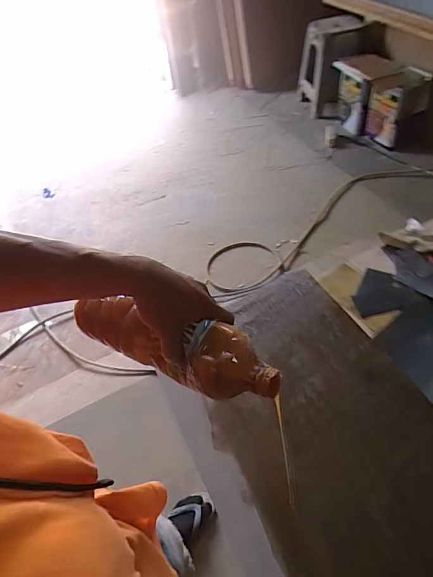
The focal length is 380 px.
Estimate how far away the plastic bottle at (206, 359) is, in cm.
47.9
